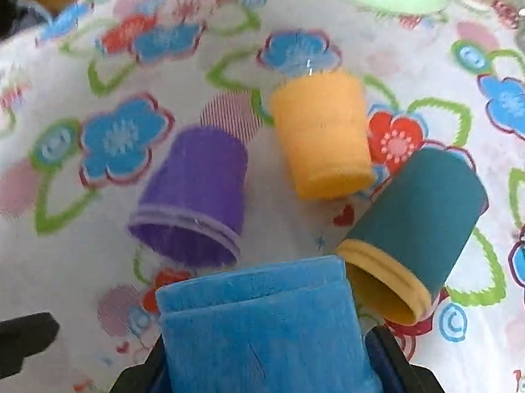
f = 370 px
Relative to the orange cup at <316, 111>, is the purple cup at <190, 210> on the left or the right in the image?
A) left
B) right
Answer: A)
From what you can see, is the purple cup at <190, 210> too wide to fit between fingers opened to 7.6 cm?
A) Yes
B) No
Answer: B)
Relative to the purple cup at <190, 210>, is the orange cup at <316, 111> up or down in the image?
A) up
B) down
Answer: A)
